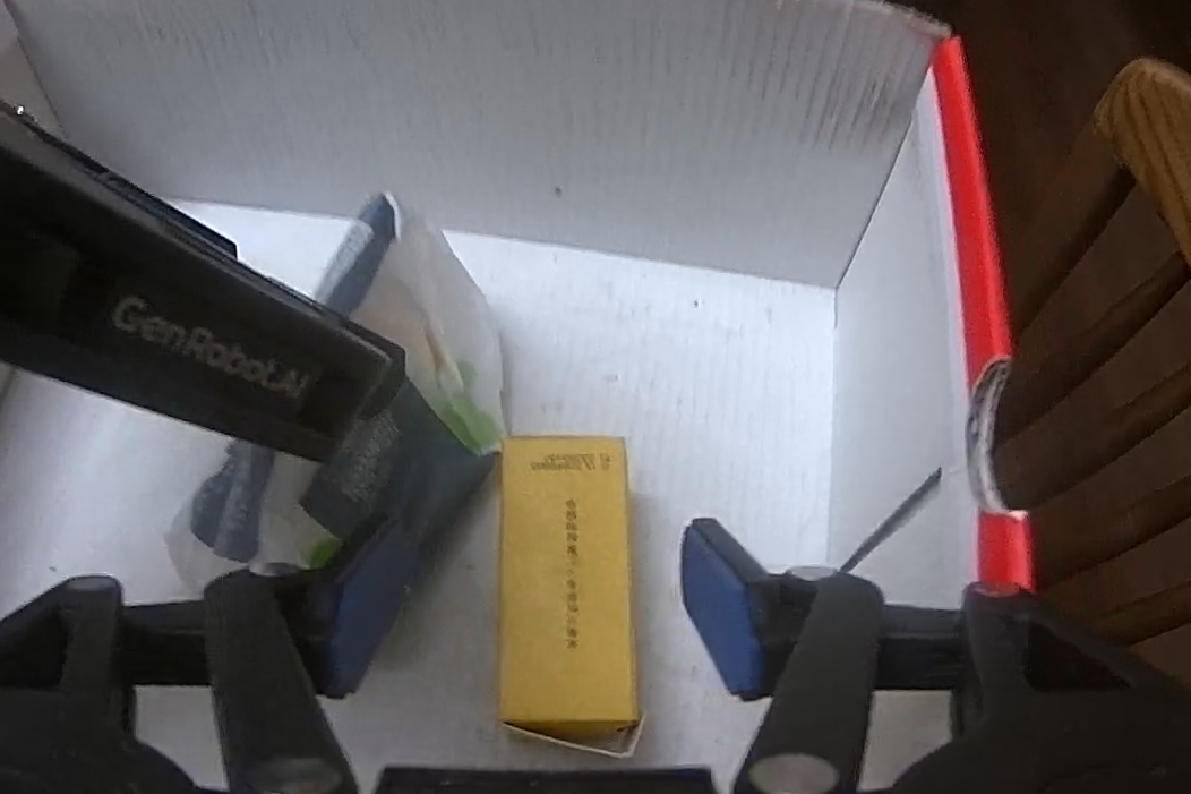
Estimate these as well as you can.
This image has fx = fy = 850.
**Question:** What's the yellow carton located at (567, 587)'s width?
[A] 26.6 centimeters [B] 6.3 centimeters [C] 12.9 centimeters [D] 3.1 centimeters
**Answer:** D

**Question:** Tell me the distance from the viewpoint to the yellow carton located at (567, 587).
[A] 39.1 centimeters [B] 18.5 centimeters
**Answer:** B

